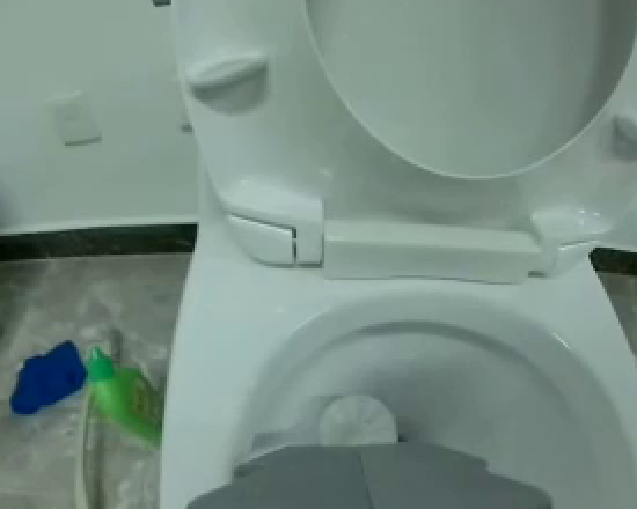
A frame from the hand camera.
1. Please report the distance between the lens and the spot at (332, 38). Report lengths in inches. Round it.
9 in.
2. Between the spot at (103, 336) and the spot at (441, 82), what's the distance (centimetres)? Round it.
74 cm.
